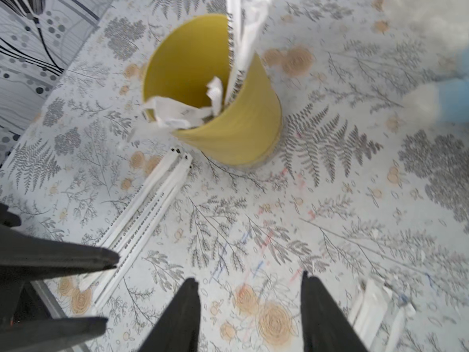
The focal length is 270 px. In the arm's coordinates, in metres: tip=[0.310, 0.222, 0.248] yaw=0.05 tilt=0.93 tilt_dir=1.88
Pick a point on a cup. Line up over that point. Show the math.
Cup: at (237, 139)
Spot straight below the gripper: (320, 276)
Offset right in the image ≈ -0.056 m
Offset up in the image ≈ 0.114 m
Image right, in the arm's axes = (cos(yaw), sin(yaw)) = (cos(0.05), sin(0.05)) = (0.999, 0.050)
Image up, in the arm's axes = (-sin(yaw), cos(yaw)) = (-0.050, 0.999)
Move = offset right × image right + offset up × image up = -0.056 × (0.999, 0.050) + 0.114 × (-0.050, 0.999) = (-0.062, 0.111) m
Goal = tip + move = (0.310, 0.222) + (-0.062, 0.111) = (0.248, 0.333) m
Length of the move = √((-0.062)² + 0.111²) = 0.127 m
Lined up to begin with (within 0.02 m)? 0.127 ≥ 0.02, so no
